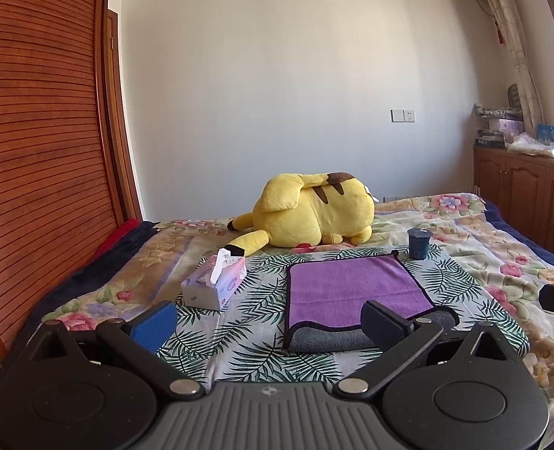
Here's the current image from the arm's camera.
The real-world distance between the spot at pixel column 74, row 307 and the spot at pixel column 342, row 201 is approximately 0.76m.
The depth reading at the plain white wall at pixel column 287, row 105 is 1.67m.
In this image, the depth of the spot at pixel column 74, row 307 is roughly 0.48m.
